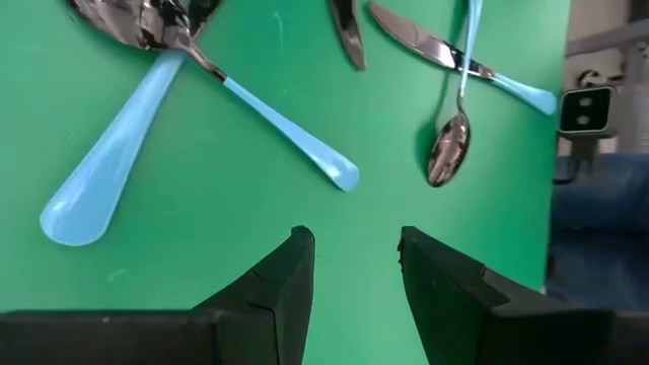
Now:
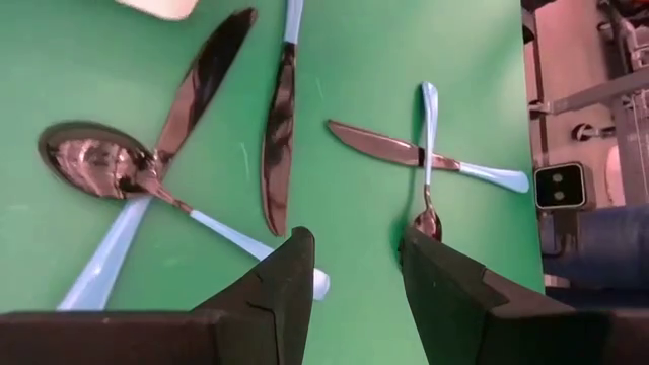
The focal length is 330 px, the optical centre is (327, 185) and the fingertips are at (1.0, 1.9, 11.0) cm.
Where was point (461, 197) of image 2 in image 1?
[490, 108]
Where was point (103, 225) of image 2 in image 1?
[128, 83]
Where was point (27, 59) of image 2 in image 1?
out of view
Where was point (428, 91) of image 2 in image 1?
out of view
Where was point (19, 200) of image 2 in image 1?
[26, 40]
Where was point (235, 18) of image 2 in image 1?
out of view
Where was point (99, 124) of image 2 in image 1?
out of view
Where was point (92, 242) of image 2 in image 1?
[113, 104]
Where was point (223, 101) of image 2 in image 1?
out of view
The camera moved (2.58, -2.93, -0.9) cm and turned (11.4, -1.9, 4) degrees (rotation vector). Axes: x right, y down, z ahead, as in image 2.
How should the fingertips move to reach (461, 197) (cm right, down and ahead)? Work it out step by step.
Match in image 1: (490, 108)
Lens distortion: small
Without the rotation = (490, 108) rotated by (-11.4, 1.9, -4) degrees = (495, 163)
Parallax in x = 495 − 461 = 34 px
Pixels from centre = 495 − 327 = 168 px
Depth = (focal length × move right − pixels from centre × move ahead) / parallax = (330 × 2.58 − 168 × (-0.9)) / 34 = (851.4 − (-151.2)) / 34 = 1002.6 / 34 = 29.5 cm
Right of the camera ≈ 12.1 cm
Down from the camera ≈ 1.0 cm
From the fingertips = (right, down, depth) − fingertips = (12.1, 1.0, 29.5) − (1.0, 1.9, 11.0) = (11.1, -0.9, 18.5) cm
If I closed now, would that point be between the fingertips? no
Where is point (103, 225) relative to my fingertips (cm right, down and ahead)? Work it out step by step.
Match in image 1: (128, 83)
Lens distortion: small
Without the rotation = (128, 83) rotated by (-11.4, 1.9, -4) degrees = (145, 166)
Parallax in y = 166 − 225 = -59 px
Pixels from centre = 166 − 185 = -19 px
Depth = (focal length × move down − pixels from centre × move ahead) / parallax = (330 × (-2.93) − (-19) × (-0.9)) / (-59) = (-966.9 − 17.1) / (-59) = -984 / (-59) = 16.7 cm
Right of the camera = (x − centre x) × depth / focal length = (103 − 327) × 16.7 / 330 = -11.3 cm
Down from the camera = (y − centre y) × depth / focal length = (225 − 185) × 16.7 / 330 = 2.0 cm
From the fingertips = (right, down, depth) − fingertips = (-11.3, 2.0, 16.7) − (1.0, 1.9, 11.0) = (-12.3, 0.1, 5.7) cm
If I closed now, would that point be between the fingertips? no
